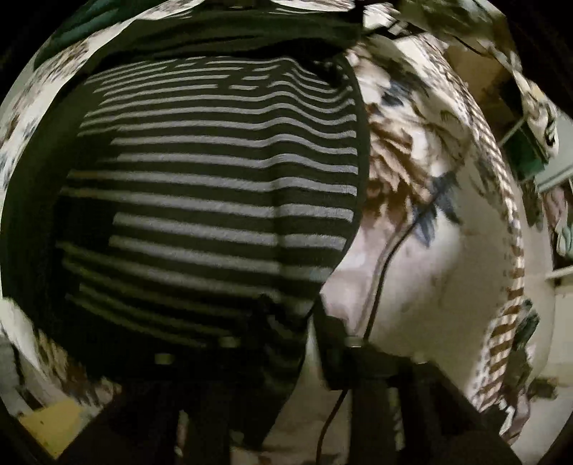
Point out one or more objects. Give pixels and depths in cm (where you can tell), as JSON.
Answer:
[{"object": "thin black cable", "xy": [381, 280]}, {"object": "floral bedsheet", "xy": [423, 272], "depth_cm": 17.7}]

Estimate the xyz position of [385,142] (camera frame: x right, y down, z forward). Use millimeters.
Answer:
(102, -104, 196)

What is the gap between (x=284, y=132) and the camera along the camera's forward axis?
16.7cm

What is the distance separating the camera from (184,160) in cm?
15.5

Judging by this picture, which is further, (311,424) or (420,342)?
(420,342)

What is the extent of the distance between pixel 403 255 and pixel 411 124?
168 millimetres

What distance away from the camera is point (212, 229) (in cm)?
14.8

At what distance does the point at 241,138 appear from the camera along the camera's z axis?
0.166 m

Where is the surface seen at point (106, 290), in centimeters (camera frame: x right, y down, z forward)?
(-14.4, 3.8, 12.7)

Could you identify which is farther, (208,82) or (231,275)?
(208,82)

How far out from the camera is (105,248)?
132mm

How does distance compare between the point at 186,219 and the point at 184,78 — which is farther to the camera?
the point at 184,78

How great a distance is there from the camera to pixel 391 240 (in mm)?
178

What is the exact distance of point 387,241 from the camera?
17.7 cm

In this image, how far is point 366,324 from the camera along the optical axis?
0.160 meters

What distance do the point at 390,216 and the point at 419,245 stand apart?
4.2 centimetres

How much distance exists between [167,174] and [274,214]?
0.094 meters

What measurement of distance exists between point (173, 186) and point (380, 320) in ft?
0.646
